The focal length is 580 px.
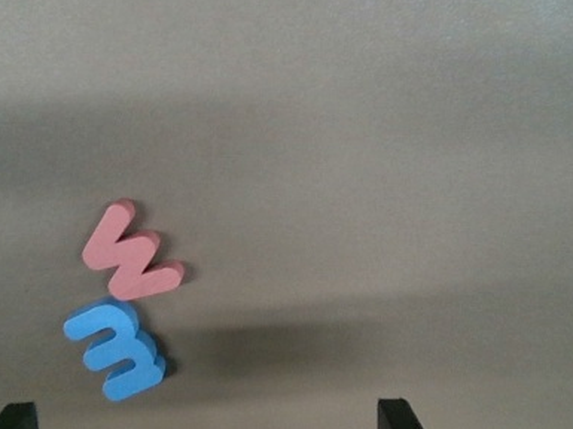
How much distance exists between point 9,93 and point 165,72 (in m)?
0.053

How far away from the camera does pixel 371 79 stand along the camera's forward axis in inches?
7.36

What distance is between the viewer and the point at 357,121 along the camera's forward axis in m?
0.191

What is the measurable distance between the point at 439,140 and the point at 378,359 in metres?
0.083

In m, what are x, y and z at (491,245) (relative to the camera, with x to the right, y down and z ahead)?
(0.071, 0.011, 0.206)

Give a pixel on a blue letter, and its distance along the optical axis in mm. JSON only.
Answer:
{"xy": [113, 349], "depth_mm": 203}

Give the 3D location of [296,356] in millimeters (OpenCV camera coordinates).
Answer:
(4, 53, 216)

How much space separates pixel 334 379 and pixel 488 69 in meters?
0.122

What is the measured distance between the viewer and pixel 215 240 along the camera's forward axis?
0.658 feet

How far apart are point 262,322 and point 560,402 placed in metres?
0.118

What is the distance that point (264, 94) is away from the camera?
0.187m

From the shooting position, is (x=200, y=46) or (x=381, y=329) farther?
(x=381, y=329)

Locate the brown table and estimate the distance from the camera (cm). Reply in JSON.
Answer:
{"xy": [438, 61], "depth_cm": 18.6}

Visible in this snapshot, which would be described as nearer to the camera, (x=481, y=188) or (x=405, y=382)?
(x=481, y=188)

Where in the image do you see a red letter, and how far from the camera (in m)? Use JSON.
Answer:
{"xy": [131, 252], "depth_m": 0.193}

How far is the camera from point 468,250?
206 millimetres

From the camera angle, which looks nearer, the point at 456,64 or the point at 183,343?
the point at 456,64

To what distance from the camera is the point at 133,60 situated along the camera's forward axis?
18.2 centimetres

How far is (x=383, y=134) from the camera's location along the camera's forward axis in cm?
19.2

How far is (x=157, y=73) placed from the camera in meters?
0.183
